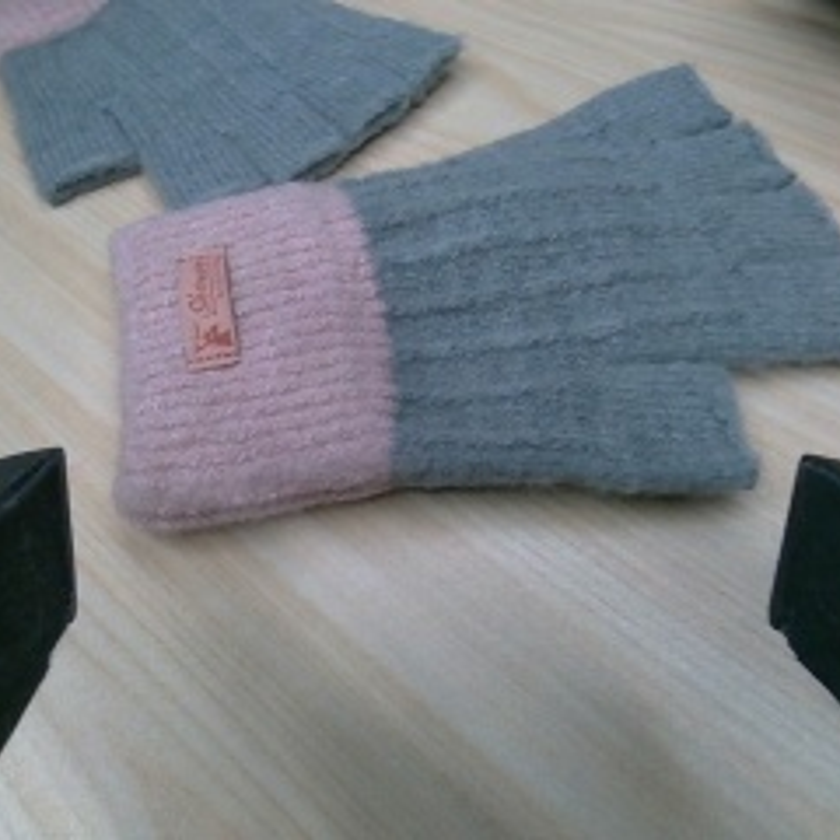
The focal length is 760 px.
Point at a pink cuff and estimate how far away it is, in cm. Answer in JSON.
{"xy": [257, 362], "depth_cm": 15.0}
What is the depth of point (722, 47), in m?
0.215
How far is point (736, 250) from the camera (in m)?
0.164
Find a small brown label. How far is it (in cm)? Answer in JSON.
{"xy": [204, 285], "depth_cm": 15.8}
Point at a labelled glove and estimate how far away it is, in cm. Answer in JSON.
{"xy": [467, 323], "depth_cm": 15.7}
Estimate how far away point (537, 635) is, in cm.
13.2
